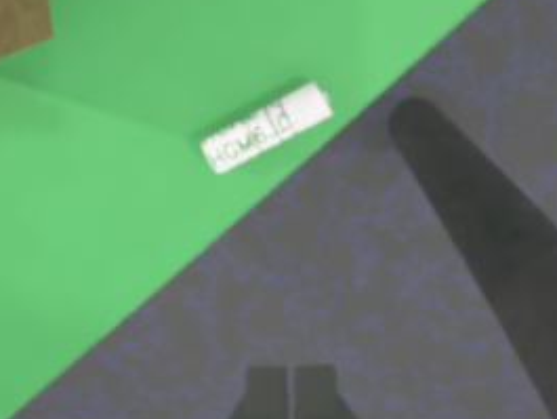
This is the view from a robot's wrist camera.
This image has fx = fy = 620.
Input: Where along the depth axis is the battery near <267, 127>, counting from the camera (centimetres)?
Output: 23.0 cm
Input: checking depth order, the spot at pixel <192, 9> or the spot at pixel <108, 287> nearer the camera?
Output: the spot at pixel <192, 9>
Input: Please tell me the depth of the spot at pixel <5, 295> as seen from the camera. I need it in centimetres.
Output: 27.7 cm
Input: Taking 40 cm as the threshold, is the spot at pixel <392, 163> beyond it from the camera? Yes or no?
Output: yes
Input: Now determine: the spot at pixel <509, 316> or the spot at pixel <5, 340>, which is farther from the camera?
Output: the spot at pixel <509, 316>
